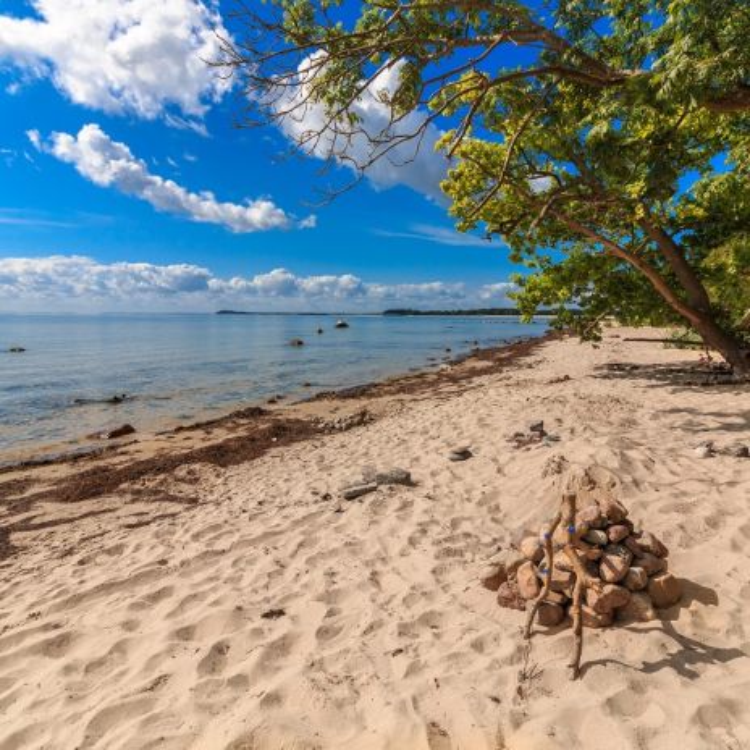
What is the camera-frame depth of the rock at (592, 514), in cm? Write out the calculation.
Edge pixels: (575, 518), (605, 518)
Real span parallel to the image plane ≈ 26.2 cm
Span in pixels = 605 − 575 = 30 px
Focal length ≈ 470 px
Distance from the camera = focal length × real span / span in pixels = 470 × 26.2 / 30 = 410.5 cm
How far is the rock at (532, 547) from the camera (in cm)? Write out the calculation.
Edge pixels: (534, 536), (534, 562)
Real span parallel to the image plane ≈ 24.3 cm
Span in pixels = 562 − 536 = 26 px
Distance from the camera = focal length × real span / span in pixels = 470 × 24.3 / 26 = 439.3 cm
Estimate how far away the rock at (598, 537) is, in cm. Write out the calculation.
Edge pixels: (584, 537), (607, 537)
Real span parallel to the image plane ≈ 19.9 cm
Span in pixels = 607 − 584 = 23 px
Distance from the camera = focal length × real span / span in pixels = 470 × 19.9 / 23 = 406.7 cm
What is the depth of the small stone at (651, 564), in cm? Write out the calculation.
Edge pixels: (635, 561), (666, 561)
Real span parallel to the image plane ≈ 27.2 cm
Span in pixels = 666 − 635 = 31 px
Distance from the camera = focal length × real span / span in pixels = 470 × 27.2 / 31 = 412.4 cm
